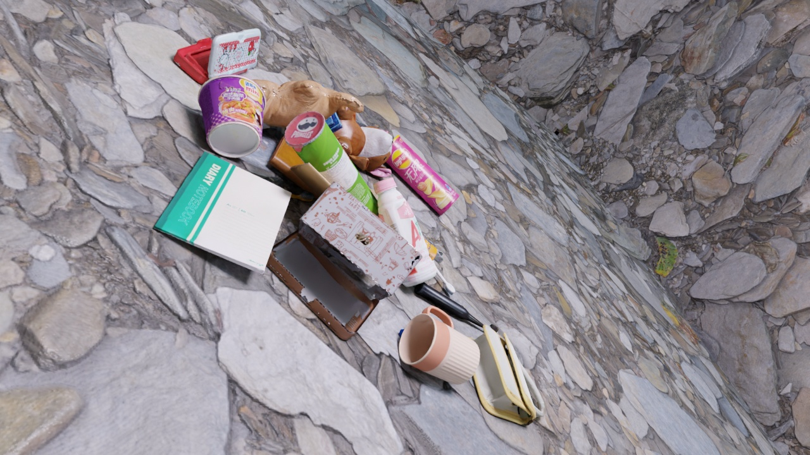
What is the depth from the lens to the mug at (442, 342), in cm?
93.2
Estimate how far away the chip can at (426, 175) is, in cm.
139.7
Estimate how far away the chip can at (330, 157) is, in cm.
99.8
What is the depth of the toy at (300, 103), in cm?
106.6
